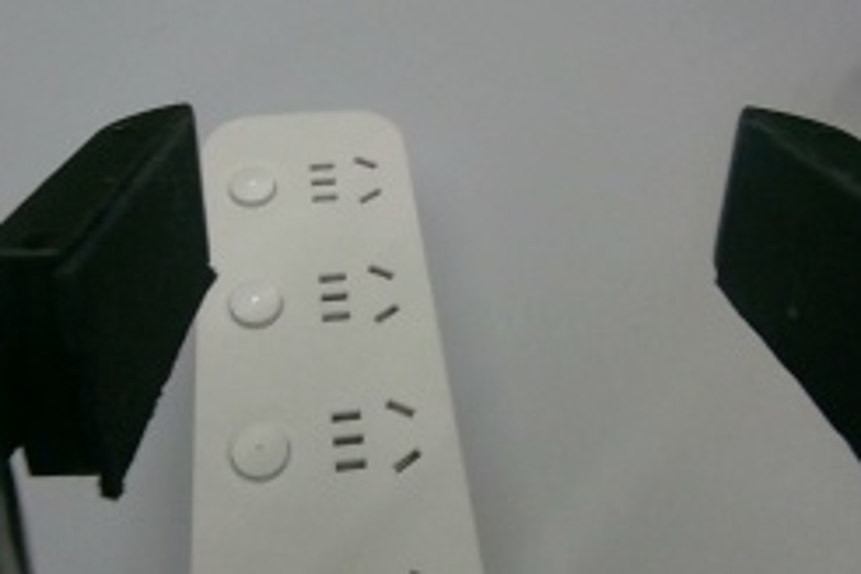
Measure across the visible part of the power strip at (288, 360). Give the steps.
Real size ≈ 6.6 cm
Edges: (197, 360), (442, 360)
Size in the image = 442 − 197 = 245 px
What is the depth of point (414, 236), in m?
0.233
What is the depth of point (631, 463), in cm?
22.5
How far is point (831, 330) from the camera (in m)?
0.085
